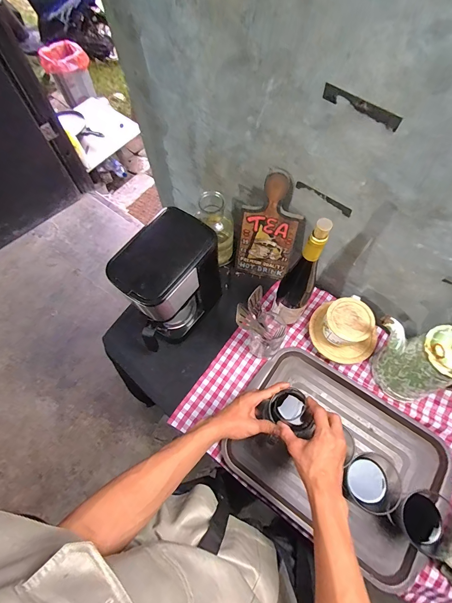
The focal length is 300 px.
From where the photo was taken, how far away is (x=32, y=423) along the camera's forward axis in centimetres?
125.6

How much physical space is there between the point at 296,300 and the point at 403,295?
0.761ft

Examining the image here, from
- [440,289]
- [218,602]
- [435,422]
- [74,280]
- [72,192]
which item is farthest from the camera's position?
[72,192]

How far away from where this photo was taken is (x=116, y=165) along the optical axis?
2.221m

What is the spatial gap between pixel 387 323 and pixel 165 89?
671 mm

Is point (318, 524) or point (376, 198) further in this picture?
point (376, 198)

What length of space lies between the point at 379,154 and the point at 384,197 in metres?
0.077

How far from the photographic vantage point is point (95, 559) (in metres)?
0.262

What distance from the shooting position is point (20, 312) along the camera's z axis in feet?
4.750

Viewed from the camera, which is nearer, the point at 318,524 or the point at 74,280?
the point at 318,524

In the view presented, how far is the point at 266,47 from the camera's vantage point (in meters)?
0.459

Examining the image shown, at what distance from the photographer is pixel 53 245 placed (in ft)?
5.342

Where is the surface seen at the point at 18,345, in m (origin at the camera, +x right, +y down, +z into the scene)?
(-0.956, 0.203, 1.389)

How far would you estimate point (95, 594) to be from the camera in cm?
24.3

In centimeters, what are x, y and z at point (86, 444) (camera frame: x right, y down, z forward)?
(-57.0, 58.2, 123.0)

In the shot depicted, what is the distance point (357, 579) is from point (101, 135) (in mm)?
2455

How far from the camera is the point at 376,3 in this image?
0.343 m

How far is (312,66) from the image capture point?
0.434m

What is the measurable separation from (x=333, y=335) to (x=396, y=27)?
0.499m

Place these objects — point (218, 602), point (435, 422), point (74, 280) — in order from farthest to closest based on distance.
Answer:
point (74, 280), point (435, 422), point (218, 602)

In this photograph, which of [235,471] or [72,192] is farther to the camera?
[72,192]

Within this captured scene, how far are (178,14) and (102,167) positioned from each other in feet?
6.180

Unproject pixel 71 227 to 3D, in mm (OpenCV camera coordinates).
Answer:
(-865, -414, 1687)
